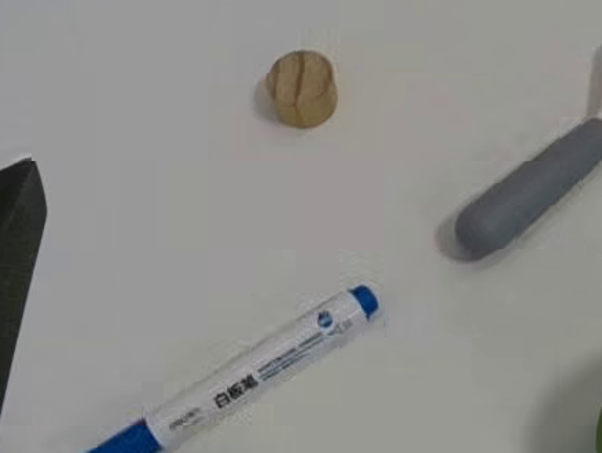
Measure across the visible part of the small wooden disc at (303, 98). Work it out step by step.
True span ≈ 3.7 cm
Edges: (292, 52), (310, 127)
Span in pixels = sqrt((310 - 292)^2 + (127 - 52)^2) = 77 px
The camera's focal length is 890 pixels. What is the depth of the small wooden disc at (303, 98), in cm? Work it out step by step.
Distance = focal length * true span / span in pixels = 890 * 3.7 / 77 = 42.8 cm
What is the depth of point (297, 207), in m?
0.414
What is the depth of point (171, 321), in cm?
39.6
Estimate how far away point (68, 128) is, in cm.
45.6
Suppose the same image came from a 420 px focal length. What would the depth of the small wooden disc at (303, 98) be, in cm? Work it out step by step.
Distance = focal length * true span / span in pixels = 420 * 3.7 / 77 = 20.2 cm
